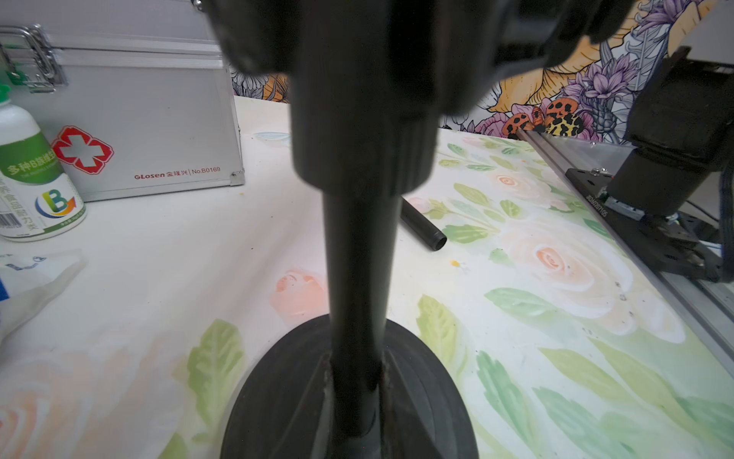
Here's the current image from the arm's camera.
The black tube at 414,218 — left of the gripper or not?
No.
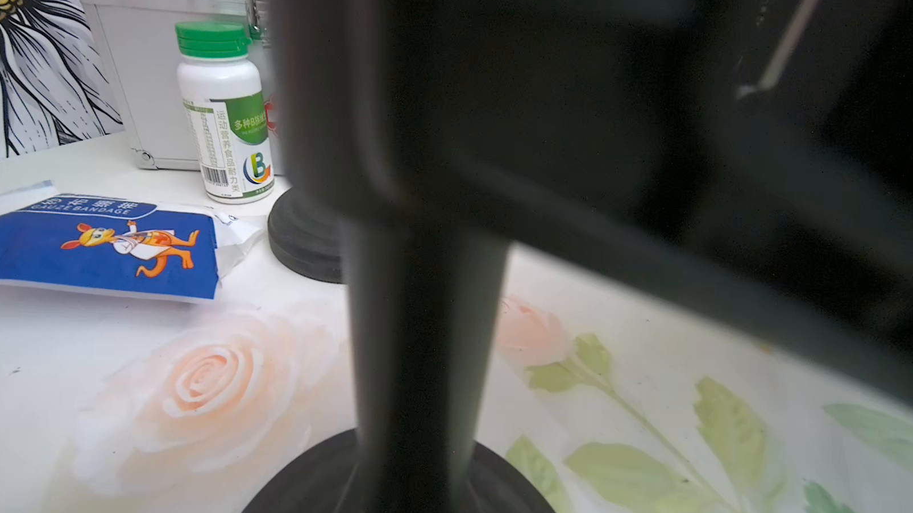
The white bottle at 216,75 — left of the gripper or not?
Yes.
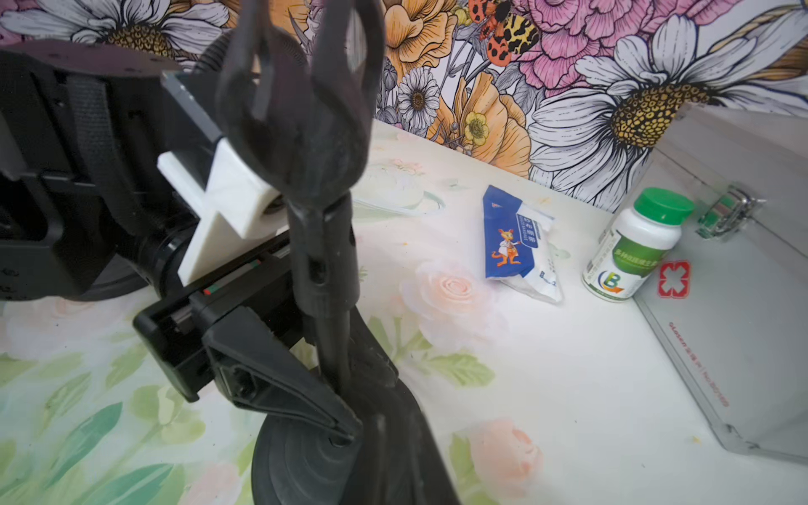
The blue packet at 517,227 — left of the gripper or not?
No.
